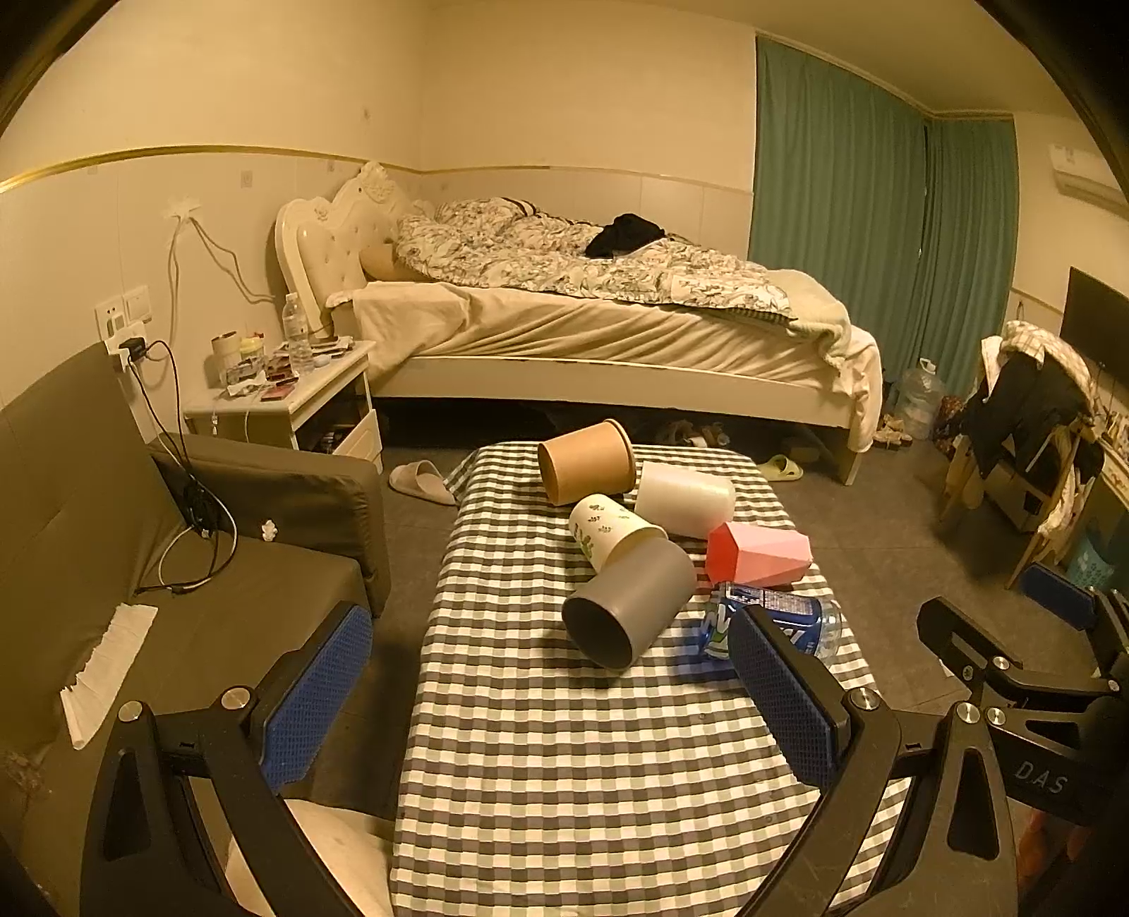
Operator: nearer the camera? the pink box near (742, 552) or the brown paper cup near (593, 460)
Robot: The pink box.
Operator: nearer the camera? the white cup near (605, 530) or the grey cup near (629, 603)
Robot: The grey cup.
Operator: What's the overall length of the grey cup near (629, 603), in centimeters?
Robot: About 11.5 centimeters.
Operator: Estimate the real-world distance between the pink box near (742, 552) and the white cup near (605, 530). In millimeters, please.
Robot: About 124 millimeters.
